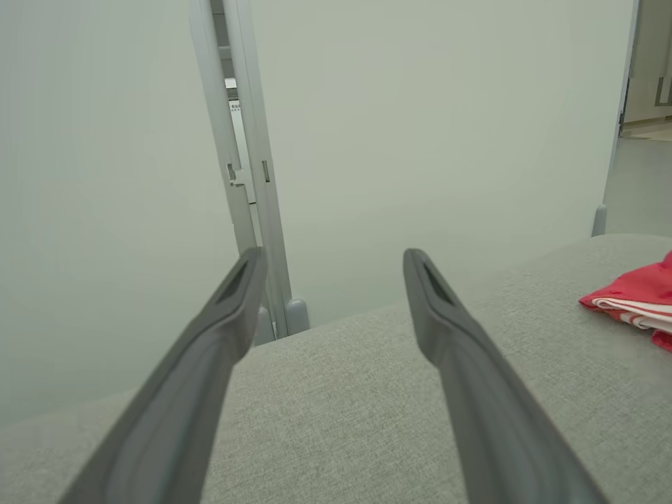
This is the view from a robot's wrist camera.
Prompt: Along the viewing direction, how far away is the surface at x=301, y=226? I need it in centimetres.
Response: approx. 60.6 centimetres

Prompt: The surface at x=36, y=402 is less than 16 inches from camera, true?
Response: no

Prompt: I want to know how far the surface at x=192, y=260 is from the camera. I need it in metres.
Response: approx. 0.560 metres

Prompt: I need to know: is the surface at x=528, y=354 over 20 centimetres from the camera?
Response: yes

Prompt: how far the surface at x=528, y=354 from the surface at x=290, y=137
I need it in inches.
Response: approx. 17.4 inches

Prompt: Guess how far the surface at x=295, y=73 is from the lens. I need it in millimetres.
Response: approx. 515 millimetres

